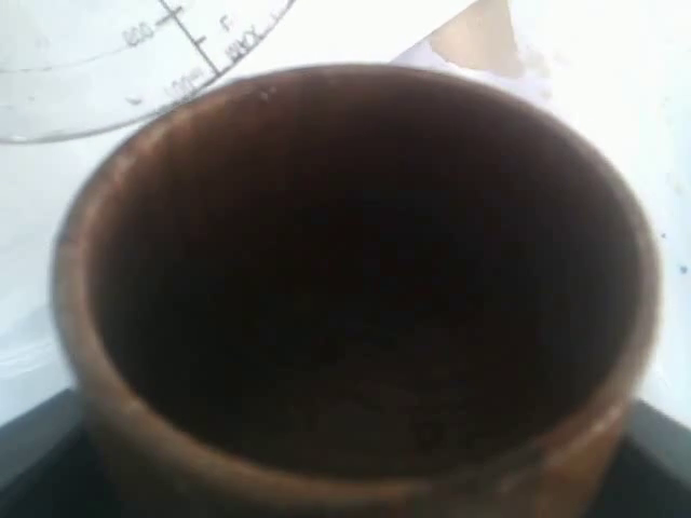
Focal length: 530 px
Prompt: Is the gap between the camera and the spot at pixel <511, 490> smaller than 3 centimeters? Yes or no?
Response: no

Prompt: closer to camera: the spot at pixel <688, 313> or the spot at pixel <19, 181>?
Response: the spot at pixel <19, 181>

Prompt: What is the Euclidean distance between the spot at pixel <688, 313> and the spot at pixel <19, 181>?
Response: 52.2 centimeters

